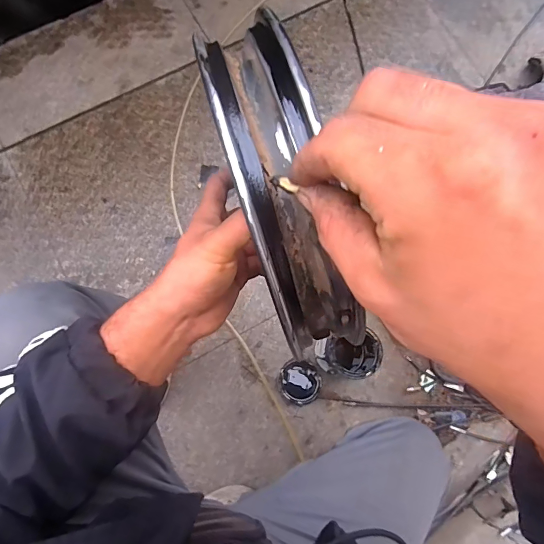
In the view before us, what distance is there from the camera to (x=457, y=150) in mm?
111

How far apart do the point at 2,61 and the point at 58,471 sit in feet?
3.750

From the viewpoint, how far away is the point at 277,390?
2.889 feet

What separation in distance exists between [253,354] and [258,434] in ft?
0.578

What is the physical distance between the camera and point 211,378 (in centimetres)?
87.6

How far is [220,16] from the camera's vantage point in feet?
3.421

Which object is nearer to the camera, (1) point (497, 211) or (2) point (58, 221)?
(1) point (497, 211)

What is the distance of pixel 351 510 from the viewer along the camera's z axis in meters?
0.592

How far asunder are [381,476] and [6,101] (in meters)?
1.198

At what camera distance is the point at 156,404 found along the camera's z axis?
0.322 meters

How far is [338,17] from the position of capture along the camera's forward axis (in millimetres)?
1108

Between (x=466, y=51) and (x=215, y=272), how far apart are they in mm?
1170

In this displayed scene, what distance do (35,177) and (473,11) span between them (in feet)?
4.121

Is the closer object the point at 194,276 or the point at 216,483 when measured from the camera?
the point at 194,276

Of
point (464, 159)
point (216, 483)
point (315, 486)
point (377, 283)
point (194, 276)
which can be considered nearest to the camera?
point (464, 159)

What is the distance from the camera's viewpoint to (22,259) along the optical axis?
87.9cm

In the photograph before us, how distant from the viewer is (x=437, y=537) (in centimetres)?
82.5

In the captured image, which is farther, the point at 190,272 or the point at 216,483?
the point at 216,483

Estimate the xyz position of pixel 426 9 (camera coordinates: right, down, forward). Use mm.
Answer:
(419, -720, 1126)

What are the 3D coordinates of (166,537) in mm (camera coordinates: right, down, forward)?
(-70, 177, 250)

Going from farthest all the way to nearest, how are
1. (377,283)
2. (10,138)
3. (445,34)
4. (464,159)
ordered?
(445,34) → (10,138) → (377,283) → (464,159)

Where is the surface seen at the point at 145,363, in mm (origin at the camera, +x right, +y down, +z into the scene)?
(-101, 73, 299)

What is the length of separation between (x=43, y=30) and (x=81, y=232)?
0.585 meters
